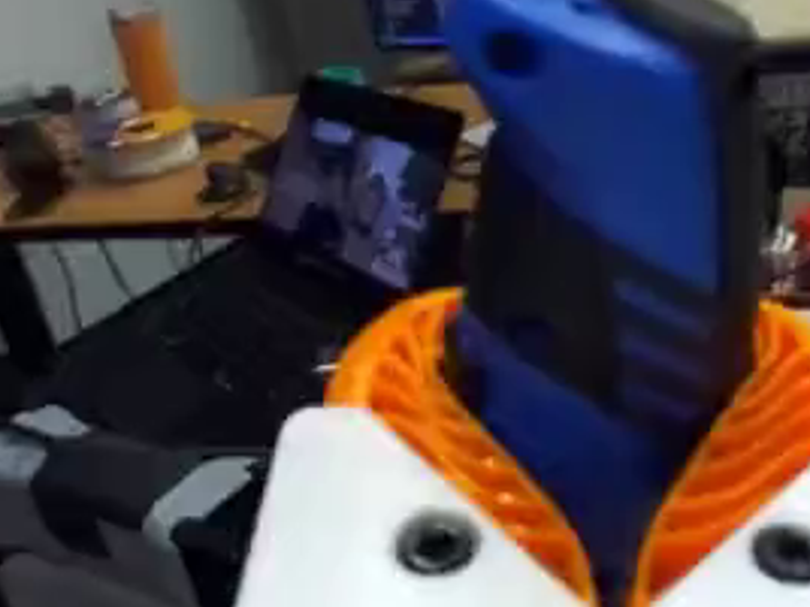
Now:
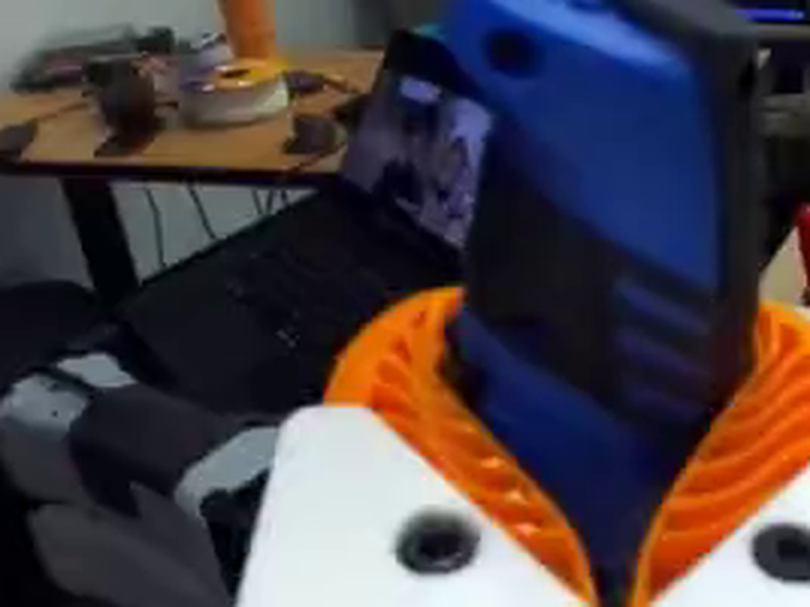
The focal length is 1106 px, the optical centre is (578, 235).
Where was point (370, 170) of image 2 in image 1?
[291, 213]
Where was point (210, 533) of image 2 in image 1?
[182, 559]
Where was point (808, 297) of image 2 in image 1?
hidden
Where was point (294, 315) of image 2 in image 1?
[228, 360]
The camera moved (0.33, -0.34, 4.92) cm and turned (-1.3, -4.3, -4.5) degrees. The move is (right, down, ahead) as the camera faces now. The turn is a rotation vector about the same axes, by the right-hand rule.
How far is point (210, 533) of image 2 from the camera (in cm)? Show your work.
Same point in image 1: (182, 559)
Lens distortion: small
Without the rotation = (182, 559) rotated by (1.3, 4.3, 4.5) degrees = (253, 497)
Shift in x = 253 - 210 = 43 px
Pixels from centre = 253 - 578 = -325 px
Depth = (focal length * move right - pixels from centre * move ahead) / shift = (1106 * 0.33 - (-325) * 4.92) / 43 = (364.98 - (-1599)) / 43 = 1963.98 / 43 = 45.7 cm
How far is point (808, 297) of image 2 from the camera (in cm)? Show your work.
Same point in image 1: hidden, so can't triangulate
Depth ≈ 111.1 cm
